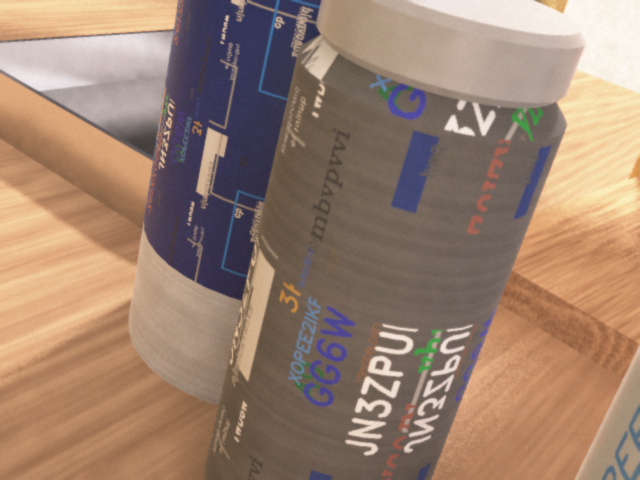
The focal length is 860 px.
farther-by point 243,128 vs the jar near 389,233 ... 6 cm.
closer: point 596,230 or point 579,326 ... Point 579,326.
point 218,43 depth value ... 23 cm.
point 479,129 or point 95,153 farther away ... Point 95,153.
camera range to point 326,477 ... 20 cm.
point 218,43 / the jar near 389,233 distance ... 9 cm.
